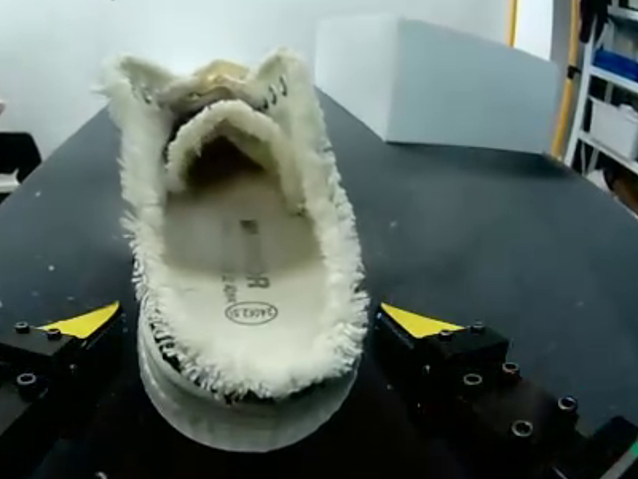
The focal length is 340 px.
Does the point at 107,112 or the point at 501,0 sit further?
the point at 501,0

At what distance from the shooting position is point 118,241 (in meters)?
0.165

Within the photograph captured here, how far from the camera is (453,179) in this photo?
298mm

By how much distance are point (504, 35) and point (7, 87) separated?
2.738 metres

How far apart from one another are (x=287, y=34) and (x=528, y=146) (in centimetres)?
125.9

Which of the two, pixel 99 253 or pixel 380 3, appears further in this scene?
pixel 380 3

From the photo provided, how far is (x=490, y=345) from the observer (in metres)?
0.074

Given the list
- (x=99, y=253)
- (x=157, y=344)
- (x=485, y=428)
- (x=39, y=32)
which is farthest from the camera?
(x=39, y=32)

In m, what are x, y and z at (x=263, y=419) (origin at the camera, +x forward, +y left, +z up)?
(0.081, 0.012, -0.049)

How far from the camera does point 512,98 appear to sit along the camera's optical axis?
36.7 cm

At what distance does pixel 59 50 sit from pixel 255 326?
1.668m

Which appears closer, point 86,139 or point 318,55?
point 86,139

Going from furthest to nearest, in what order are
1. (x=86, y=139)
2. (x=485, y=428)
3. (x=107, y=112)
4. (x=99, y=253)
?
(x=107, y=112) > (x=86, y=139) > (x=99, y=253) > (x=485, y=428)

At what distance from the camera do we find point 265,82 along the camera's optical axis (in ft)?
0.487

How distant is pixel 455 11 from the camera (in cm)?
139.0

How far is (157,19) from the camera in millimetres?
1097

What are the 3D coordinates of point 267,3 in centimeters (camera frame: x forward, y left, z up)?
(120.0, 18.6, 101.8)

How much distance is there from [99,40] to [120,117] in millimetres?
1523

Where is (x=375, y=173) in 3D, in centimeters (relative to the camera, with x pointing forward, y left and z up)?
(28.6, -5.0, 5.6)

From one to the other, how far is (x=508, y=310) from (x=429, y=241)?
0.225ft

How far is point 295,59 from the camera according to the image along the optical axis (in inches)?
4.79

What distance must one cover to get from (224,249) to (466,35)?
0.360 metres

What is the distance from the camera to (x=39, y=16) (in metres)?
0.859
